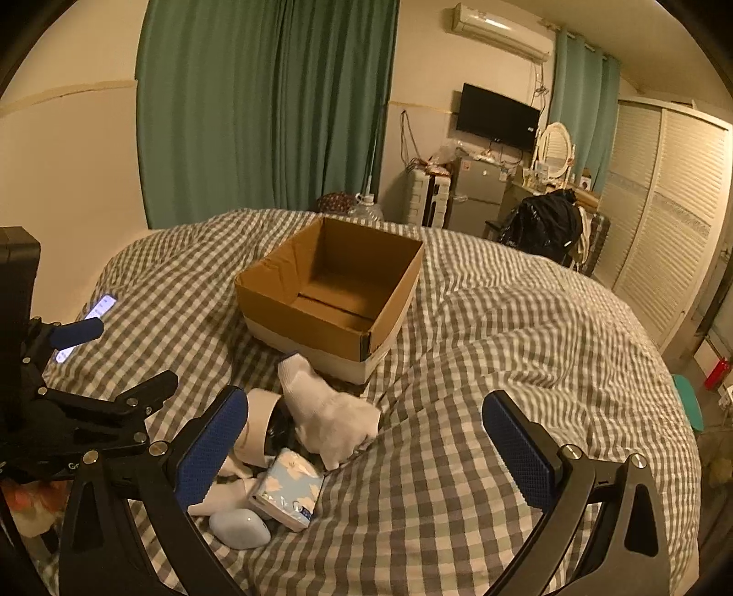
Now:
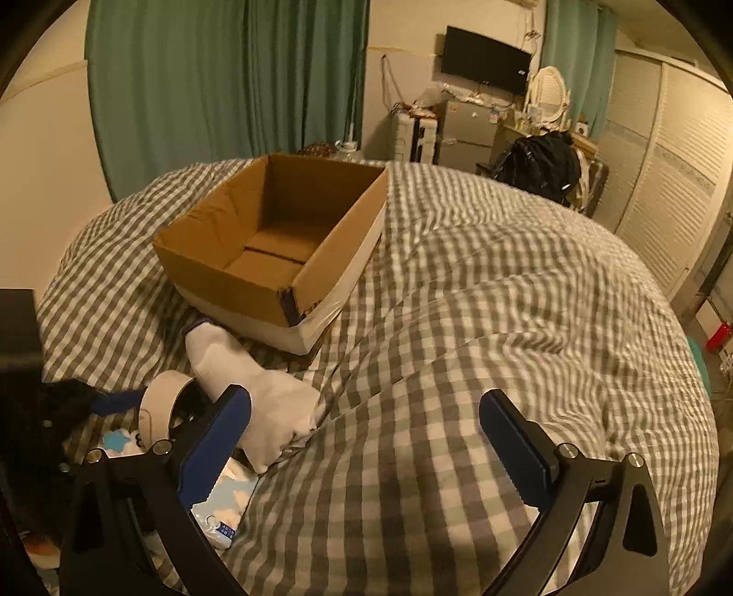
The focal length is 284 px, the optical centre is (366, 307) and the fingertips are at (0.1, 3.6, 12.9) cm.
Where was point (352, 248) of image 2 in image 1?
[401, 306]
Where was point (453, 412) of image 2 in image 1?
[477, 416]
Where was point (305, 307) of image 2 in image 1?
[372, 348]
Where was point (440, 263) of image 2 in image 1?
[460, 319]
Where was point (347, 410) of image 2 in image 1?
[398, 422]
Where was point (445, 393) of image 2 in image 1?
[471, 406]
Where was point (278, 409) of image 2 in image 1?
[354, 418]
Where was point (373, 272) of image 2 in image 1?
[408, 324]
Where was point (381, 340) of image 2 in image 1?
[418, 376]
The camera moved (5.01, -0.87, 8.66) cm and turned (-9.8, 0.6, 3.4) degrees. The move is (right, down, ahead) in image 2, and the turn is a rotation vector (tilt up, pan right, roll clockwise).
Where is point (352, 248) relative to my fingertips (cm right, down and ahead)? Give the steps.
In image 1: (401, 306)
Lens distortion: small
Without the rotation = (401, 306) rotated by (9.8, -0.6, -3.4) degrees = (397, 255)
Shift in x = 397 − 352 = 45 px
Pixels from centre = 397 − 366 = 31 px
Depth = (focal length × move right − pixels from centre × move ahead) ÷ shift = (284 × 5.01 − 31 × 8.66) ÷ 45 = (1422.84 − 268.46) ÷ 45 = 1154.38 ÷ 45 = 25.7 cm
Right of the camera = (x − centre x) × depth ÷ focal length = (352 − 366) × 25.7 ÷ 284 = -1.3 cm
Down from the camera = (y − centre y) × depth ÷ focal length = (248 − 307) × 25.7 ÷ 284 = -5.3 cm
From the fingertips = (right, down, depth) − fingertips = (-1.3, -5.3, 25.7) − (0.1, 3.6, 12.9) = (-1.4, -8.9, 12.8) cm
Between the fingers? no
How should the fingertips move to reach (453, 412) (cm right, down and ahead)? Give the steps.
In image 1: (477, 416)
Lens distortion: too large to triangulate
Depth by eye ≈ 14.7 cm
Right of the camera ≈ 4.9 cm
Down from the camera ≈ 5.9 cm
From the fingertips = (right, down, depth) − fingertips = (4.9, 5.9, 14.7) − (0.1, 3.6, 12.9) = (4.8, 2.3, 1.8) cm
Between the fingers? no
